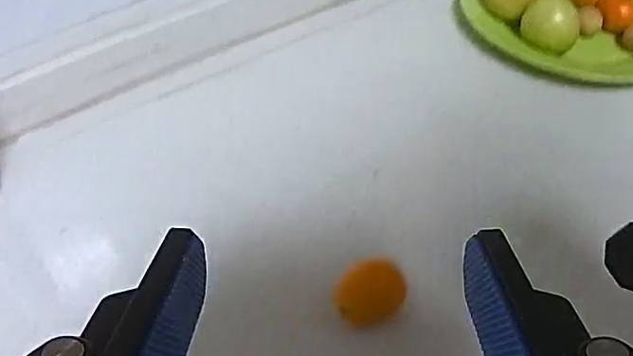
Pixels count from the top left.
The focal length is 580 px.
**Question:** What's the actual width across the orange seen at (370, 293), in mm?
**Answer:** 37 mm

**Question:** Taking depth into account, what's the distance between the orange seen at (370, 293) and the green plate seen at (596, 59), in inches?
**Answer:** 12.1 in

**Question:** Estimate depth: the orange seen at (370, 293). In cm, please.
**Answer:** 27.2 cm

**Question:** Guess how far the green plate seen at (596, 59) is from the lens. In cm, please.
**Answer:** 46.2 cm

